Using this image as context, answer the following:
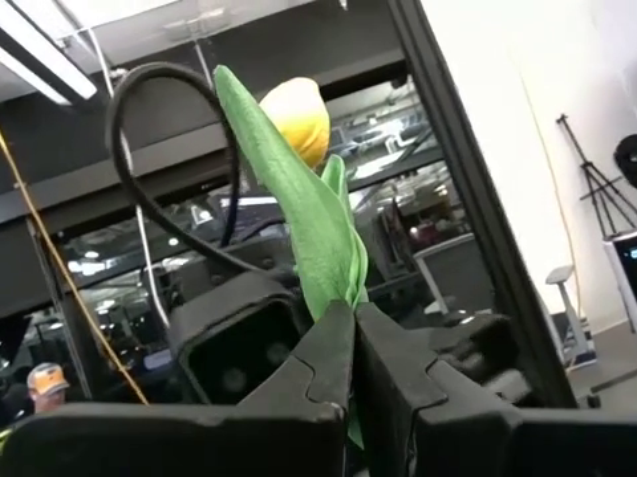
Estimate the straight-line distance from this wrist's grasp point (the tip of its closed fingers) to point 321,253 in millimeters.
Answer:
26

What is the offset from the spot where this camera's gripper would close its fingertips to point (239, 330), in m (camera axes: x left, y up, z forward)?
(0.038, -0.014, 0.049)

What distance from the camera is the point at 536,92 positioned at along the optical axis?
3.089 meters

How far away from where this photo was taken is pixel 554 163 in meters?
3.118

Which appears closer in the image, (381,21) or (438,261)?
(438,261)

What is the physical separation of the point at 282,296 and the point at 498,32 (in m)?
3.371

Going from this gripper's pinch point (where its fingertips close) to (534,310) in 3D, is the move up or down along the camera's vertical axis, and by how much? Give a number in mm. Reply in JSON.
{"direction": "down", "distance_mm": 66}

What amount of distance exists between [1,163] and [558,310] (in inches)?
140.59

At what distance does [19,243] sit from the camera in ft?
9.662

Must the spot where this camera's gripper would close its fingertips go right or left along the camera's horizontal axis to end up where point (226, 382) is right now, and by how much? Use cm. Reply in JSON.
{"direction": "left", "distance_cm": 4.3}

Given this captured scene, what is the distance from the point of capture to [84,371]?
2.991m

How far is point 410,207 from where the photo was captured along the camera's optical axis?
345.7 centimetres

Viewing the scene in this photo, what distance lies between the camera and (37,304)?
293.2 cm

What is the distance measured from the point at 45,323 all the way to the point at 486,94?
11.824 feet

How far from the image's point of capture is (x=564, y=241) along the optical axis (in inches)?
120.12

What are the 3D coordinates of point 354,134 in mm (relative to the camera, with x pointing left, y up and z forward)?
(-295, 842, 3495)

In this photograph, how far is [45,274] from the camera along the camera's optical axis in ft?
9.688

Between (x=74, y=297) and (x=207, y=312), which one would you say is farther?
(x=74, y=297)

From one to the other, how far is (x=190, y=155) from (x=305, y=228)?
331.8cm

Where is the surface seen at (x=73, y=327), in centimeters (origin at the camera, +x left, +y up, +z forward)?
(176.3, -64.5, 305.6)

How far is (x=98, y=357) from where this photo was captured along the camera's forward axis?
3.113 meters

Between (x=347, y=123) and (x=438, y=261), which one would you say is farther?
(x=347, y=123)

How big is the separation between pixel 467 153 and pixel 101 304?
3319 mm

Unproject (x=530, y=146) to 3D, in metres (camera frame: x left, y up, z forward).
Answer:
(-1.532, 0.667, 3.120)

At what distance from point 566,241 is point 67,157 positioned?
11.673 feet

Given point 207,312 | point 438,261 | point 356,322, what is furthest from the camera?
point 438,261

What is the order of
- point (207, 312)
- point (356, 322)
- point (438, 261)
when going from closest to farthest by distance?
point (356, 322) → point (207, 312) → point (438, 261)
